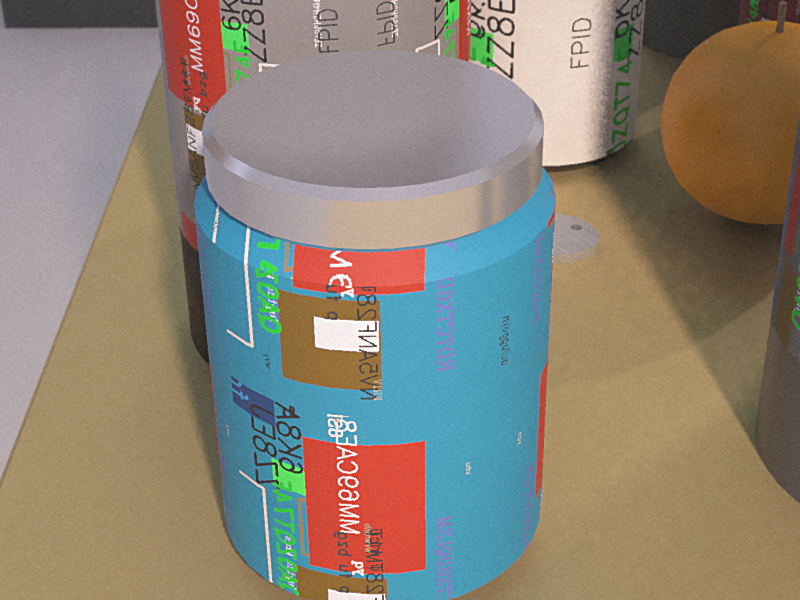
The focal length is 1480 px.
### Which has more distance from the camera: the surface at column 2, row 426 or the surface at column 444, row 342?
The surface at column 2, row 426.

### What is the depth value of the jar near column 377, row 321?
308 mm.

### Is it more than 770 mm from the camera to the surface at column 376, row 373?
No.

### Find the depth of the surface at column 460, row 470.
335 mm.

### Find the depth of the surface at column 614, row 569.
371 mm.

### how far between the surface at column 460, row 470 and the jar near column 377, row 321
47 mm.

